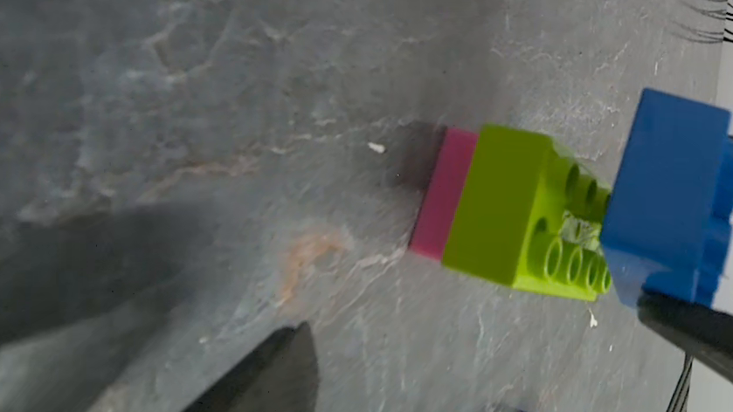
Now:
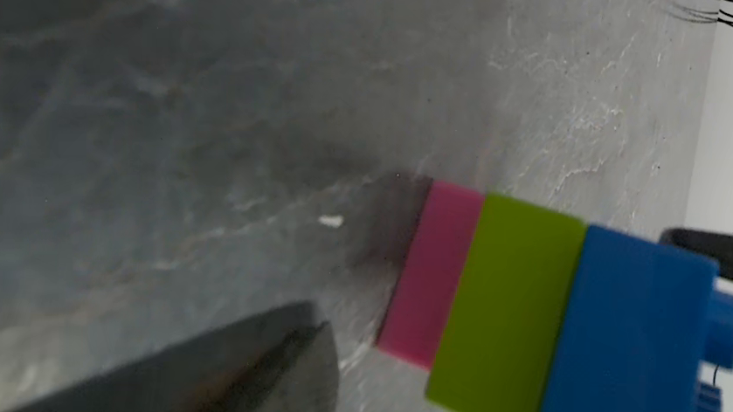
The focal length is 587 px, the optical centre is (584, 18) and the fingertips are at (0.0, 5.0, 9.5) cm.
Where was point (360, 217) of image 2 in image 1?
[396, 150]
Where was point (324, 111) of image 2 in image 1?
[372, 66]
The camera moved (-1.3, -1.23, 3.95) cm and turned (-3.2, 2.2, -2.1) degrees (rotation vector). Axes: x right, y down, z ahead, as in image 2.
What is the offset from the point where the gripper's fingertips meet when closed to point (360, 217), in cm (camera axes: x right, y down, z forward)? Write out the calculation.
Same point in image 1: (396, 150)
Lens distortion: small
Corrected for the turn = (396, 150) rotated by (3.2, -2.2, 2.1) degrees = (369, 110)
Parallax in y = 110 - 217 = -107 px
Pixels from centre = 110 - 18 = 92 px
Depth = (focal length × move down - pixels from centre × move ahead) / parallax = (587 × (-1.23) - 92 × 3.95) / (-107) = (-722.01 - 363.4) / (-107) = -1085.41 / (-107) = 10.1 cm
Right of the camera ≈ -3.9 cm
Down from the camera ≈ 3.2 cm
From the fingertips = (right, down, depth) - fingertips = (-3.9, 3.2, 10.1) - (0.0, 5.0, 9.5) = (-3.9, -1.8, 0.6) cm
Between the fingers? maybe
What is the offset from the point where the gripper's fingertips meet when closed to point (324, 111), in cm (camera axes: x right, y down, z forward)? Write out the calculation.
Same point in image 1: (372, 66)
Lens distortion: small
Corrected for the turn = (372, 66) rotated by (3.2, -2.2, 2.1) degrees = (346, 25)
Parallax in y = 25 - 111 = -86 px
Pixels from centre = 25 - 18 = 7 px
Depth = (focal length × move down - pixels from centre × move ahead) / parallax = (587 × (-1.23) - 7 × 3.95) / (-86) = (-722.01 - 27.65) / (-86) = -749.66 / (-86) = 8.7 cm
Right of the camera = (x - centre x) × depth / focal length = (324 - 584) × 8.7 / 587 = -3.9 cm
Down from the camera = (y - centre y) × depth / focal length = (111 - 18) × 8.7 / 587 = 1.4 cm
From the fingertips = (right, down, depth) - fingertips = (-3.9, 1.4, 8.7) - (0.0, 5.0, 9.5) = (-3.9, -3.6, -0.8) cm
Between the fingers? no
